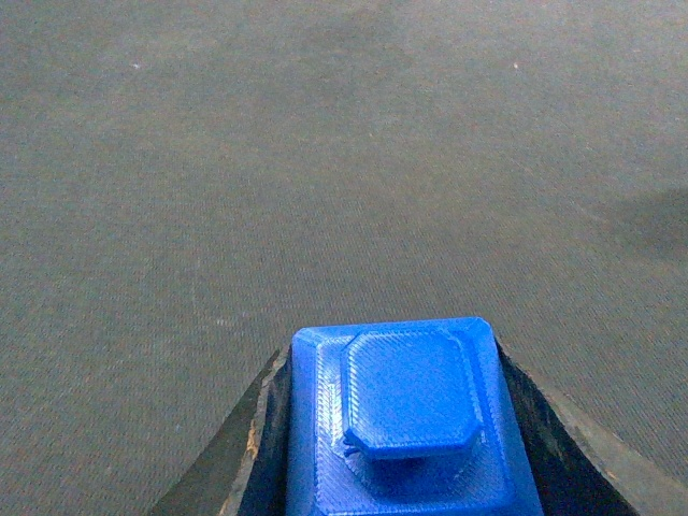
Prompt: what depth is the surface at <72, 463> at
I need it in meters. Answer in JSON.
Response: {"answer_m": 0.156}

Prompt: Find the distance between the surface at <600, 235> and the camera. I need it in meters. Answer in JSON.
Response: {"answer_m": 0.228}

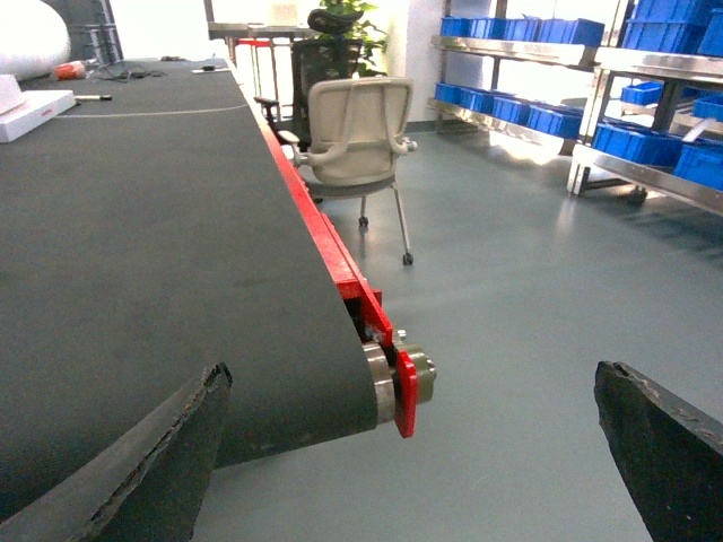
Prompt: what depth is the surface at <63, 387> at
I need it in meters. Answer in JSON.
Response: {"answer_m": 0.406}

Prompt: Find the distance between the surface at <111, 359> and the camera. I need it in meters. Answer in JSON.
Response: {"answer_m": 0.438}

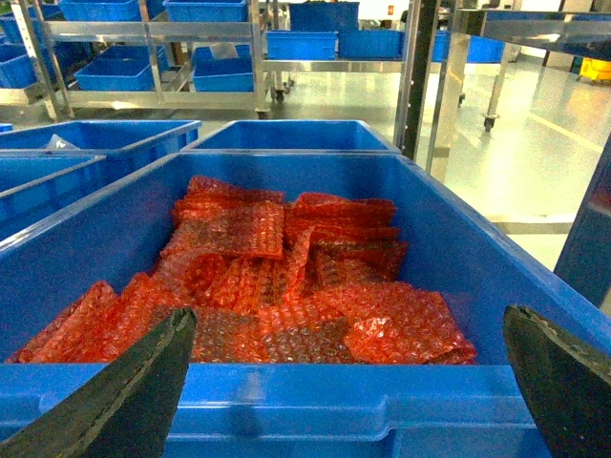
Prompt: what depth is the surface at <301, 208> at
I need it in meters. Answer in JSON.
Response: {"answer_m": 0.496}

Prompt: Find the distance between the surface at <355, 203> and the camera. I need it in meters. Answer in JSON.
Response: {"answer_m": 0.506}

